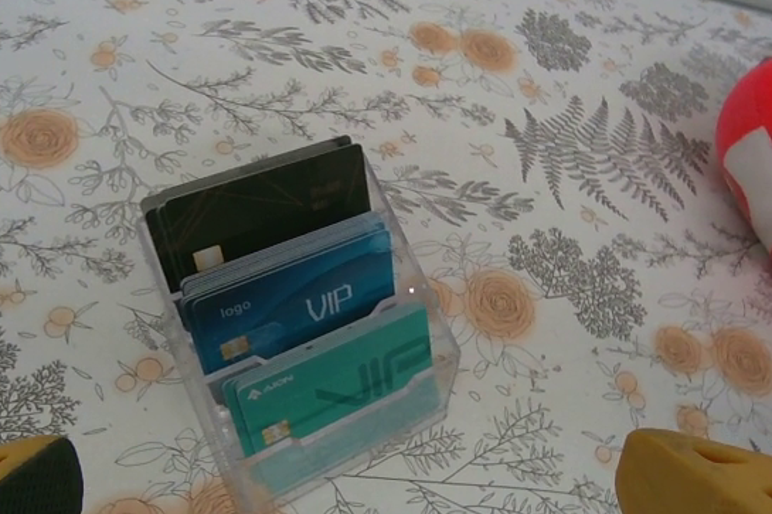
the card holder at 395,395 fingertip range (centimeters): 15
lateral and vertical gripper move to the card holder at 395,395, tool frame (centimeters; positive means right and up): [+2, -9]
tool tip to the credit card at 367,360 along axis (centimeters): 12
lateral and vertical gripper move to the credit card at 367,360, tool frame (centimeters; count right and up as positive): [+1, -7]
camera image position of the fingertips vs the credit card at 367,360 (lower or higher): lower
